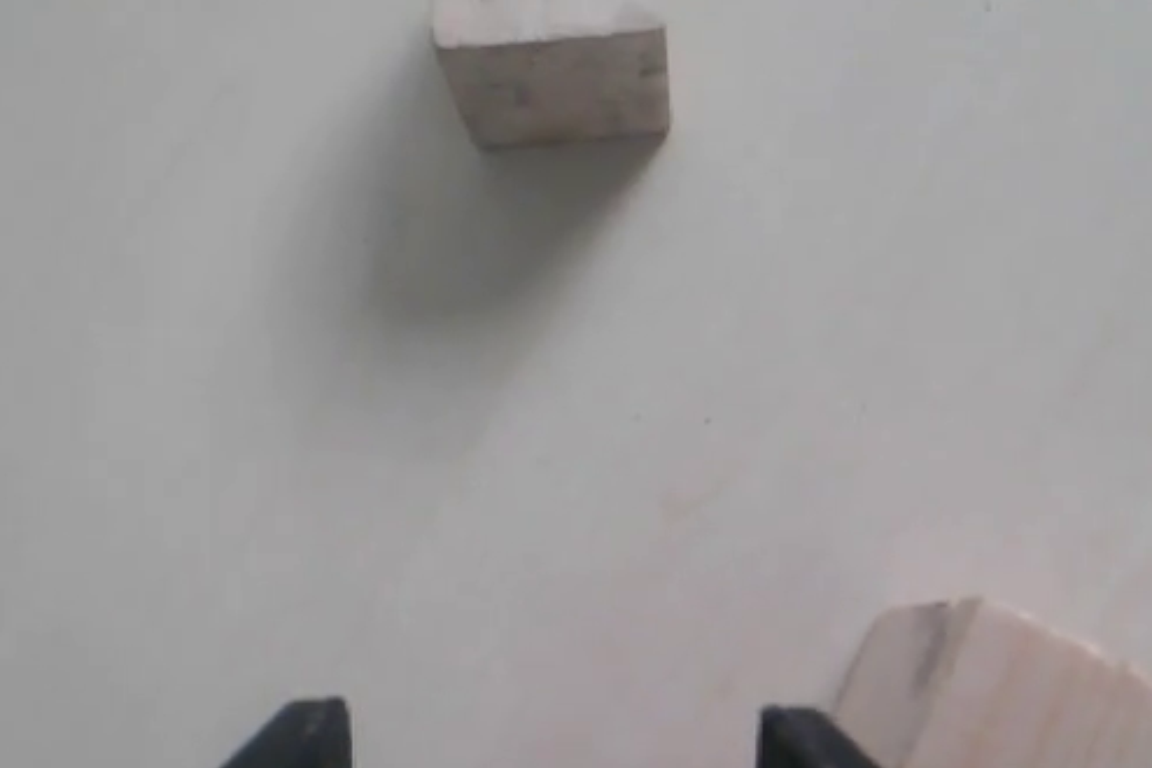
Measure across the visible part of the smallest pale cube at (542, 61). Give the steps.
True span ≈ 3.8 cm
Opposite edges: (441, 61), (665, 61)
Apparent span = 665 − 441 = 224 px
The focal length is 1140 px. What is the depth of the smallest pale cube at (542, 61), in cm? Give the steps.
Depth = focal length × true span / apparent span = 1140 × 3.8 / 224 = 19.3 cm
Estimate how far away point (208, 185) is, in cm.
23.5
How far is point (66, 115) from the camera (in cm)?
24.0
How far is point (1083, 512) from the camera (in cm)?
20.7
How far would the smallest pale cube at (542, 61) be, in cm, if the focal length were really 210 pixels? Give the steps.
Depth = focal length × true span / apparent span = 210 × 3.8 / 224 = 3.6 cm
